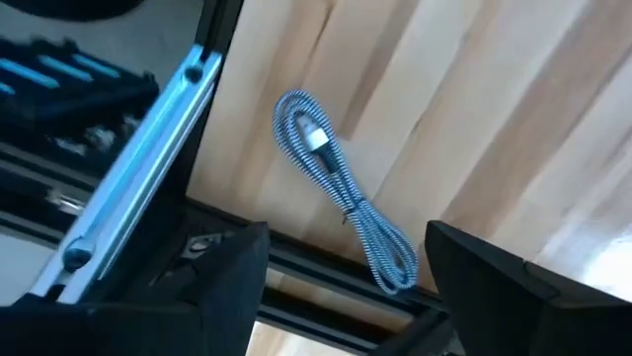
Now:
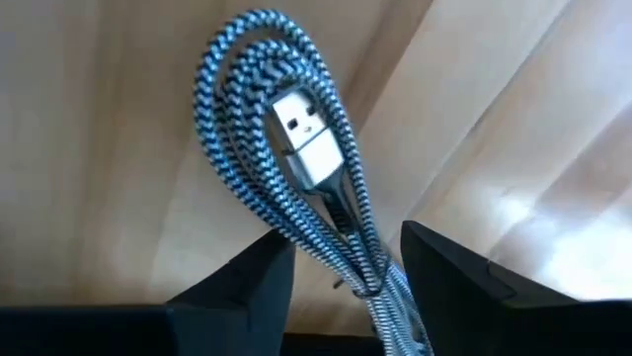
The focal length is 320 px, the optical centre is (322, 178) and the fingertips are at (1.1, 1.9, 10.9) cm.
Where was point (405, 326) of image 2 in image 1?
[383, 248]
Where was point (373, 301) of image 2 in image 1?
[351, 215]
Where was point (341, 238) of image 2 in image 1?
[329, 175]
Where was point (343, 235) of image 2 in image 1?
[330, 174]
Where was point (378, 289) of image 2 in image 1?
[353, 208]
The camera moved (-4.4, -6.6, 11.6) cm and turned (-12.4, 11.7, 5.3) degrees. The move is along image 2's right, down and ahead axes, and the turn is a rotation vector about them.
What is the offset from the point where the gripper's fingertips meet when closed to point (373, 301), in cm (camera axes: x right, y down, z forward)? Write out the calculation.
In image 1: (351, 215)
Lens distortion: small
With the camera's turn undone = (351, 215) rotated by (12.4, -11.7, -5.3) degrees = (285, 146)
Parallax in y = 146 - 301 = -155 px
Pixels from centre = 146 - 178 = -32 px
Depth = (focal length * move down - pixels from centre * move ahead) / parallax = (320 * (-6.6) - (-32) * 11.6) / (-155) = (-2112 - (-371.2)) / (-155) = -1740.8 / (-155) = 11.2 cm
Right of the camera = (x - centre x) * depth / focal length = (373 - 322) * 11.2 / 320 = 1.8 cm
Down from the camera = (y - centre y) * depth / focal length = (301 - 178) * 11.2 / 320 = 4.3 cm
From the fingertips = (right, down, depth) - fingertips = (1.8, 4.3, 11.2) - (1.1, 1.9, 10.9) = (0.7, 2.4, 0.3) cm
Would closing now pinch that exact spot? no
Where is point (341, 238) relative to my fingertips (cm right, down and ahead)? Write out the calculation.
In image 1: (329, 175)
Lens distortion: small
With the camera's turn undone = (329, 175) rotated by (12.4, -11.7, -5.3) degrees = (258, 106)
Parallax in y = 106 - 238 = -132 px
Pixels from centre = 106 - 178 = -72 px
Depth = (focal length * move down - pixels from centre * move ahead) / parallax = (320 * (-6.6) - (-72) * 11.6) / (-132) = (-2112 - (-835.2)) / (-132) = -1276.8 / (-132) = 9.7 cm
Right of the camera = (x - centre x) * depth / focal length = (341 - 322) * 9.7 / 320 = 0.6 cm
Down from the camera = (y - centre y) * depth / focal length = (238 - 178) * 9.7 / 320 = 1.8 cm
From the fingertips = (right, down, depth) - fingertips = (0.6, 1.8, 9.7) - (1.1, 1.9, 10.9) = (-0.5, -0.1, -1.2) cm
Would closing now pinch that exact spot? yes
